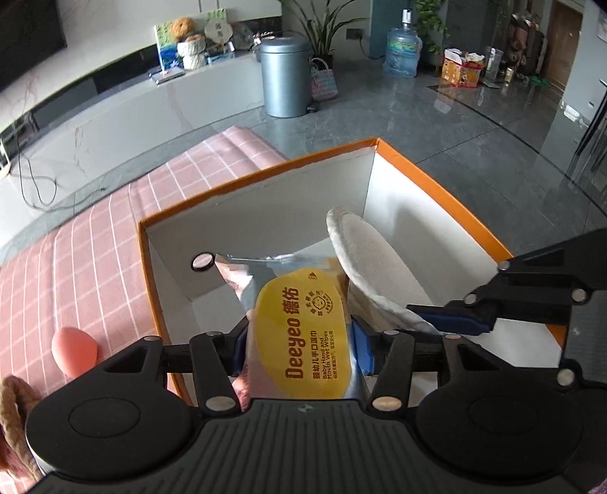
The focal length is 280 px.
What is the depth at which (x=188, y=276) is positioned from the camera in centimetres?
22.1

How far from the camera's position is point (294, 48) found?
100.0cm

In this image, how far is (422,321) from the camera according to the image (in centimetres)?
14.4

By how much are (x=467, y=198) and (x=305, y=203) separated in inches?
37.30

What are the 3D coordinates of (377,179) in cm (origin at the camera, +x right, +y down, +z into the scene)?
(6.8, -6.8, 25.3)

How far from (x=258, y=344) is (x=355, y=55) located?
85.85 inches

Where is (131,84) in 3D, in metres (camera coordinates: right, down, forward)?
(-0.883, -0.856, 1.051)

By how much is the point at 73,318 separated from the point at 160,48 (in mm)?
1402

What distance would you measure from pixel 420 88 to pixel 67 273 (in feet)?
6.771

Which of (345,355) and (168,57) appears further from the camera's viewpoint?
(168,57)

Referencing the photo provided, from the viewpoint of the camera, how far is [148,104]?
1005mm

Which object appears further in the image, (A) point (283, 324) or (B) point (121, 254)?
(B) point (121, 254)

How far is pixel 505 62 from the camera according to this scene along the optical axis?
2.078m

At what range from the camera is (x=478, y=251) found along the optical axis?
185 mm

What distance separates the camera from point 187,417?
0.051 meters

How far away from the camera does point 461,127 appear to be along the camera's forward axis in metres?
1.275

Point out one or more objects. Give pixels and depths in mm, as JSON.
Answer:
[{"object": "orange-rimmed box", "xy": [437, 193], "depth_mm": 200}, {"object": "wipes pack", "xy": [304, 334], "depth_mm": 104}, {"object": "pink checked cloth", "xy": [95, 243], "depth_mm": 300}]
